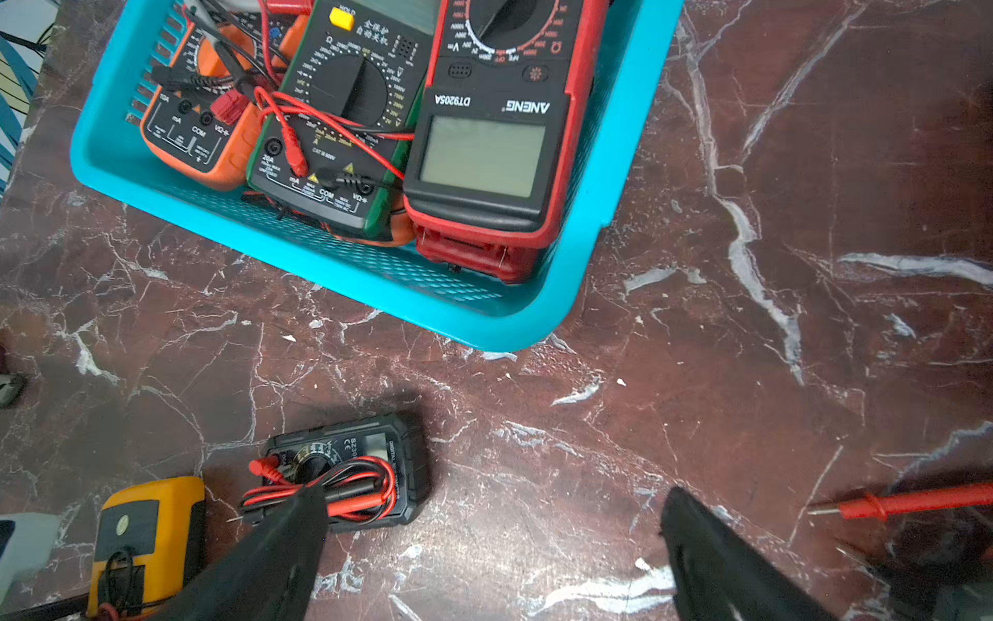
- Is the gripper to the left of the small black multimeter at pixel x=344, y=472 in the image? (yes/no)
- No.
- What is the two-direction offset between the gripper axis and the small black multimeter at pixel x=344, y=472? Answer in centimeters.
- Left: 9.5 cm / down: 10.4 cm.
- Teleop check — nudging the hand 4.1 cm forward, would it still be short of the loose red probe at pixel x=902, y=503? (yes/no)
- Yes.
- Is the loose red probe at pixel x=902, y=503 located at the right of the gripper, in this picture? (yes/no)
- Yes.
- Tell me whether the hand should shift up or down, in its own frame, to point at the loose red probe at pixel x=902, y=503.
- Down.
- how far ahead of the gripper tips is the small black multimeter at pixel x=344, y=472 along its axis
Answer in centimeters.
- 9.5 cm.
